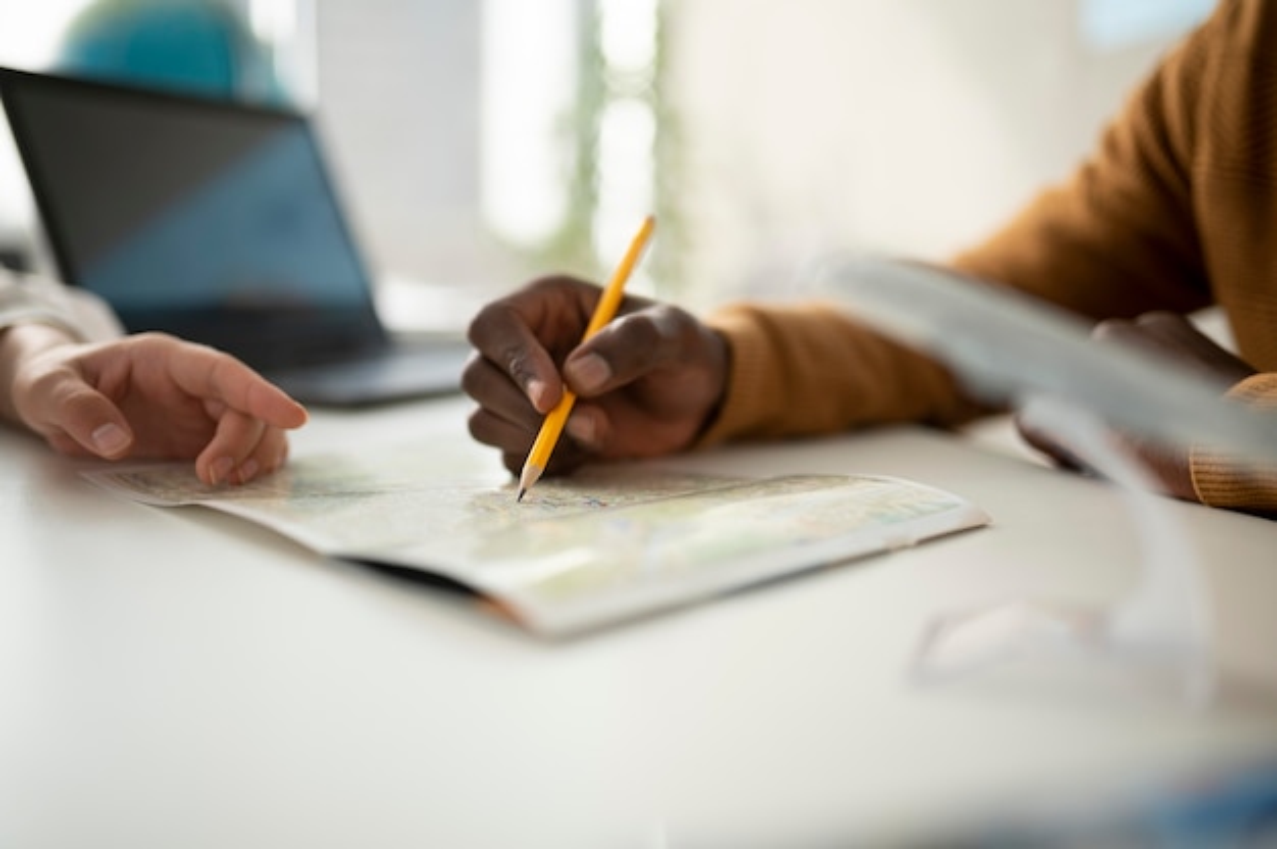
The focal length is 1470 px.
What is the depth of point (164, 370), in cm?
70.9
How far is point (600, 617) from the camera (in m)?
0.505
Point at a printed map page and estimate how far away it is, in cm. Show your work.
Position in the image: (570, 523)
Edges: (86, 474), (980, 523)
Size in pixels = √((980 - 86)² + (523 - 474)²) = 895 px
Physical size ≈ 36.0 cm
Distance from the camera = focal length · physical size / size in pixels = 1470 · 36.0 / 895 = 59.1 cm
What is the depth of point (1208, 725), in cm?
45.1
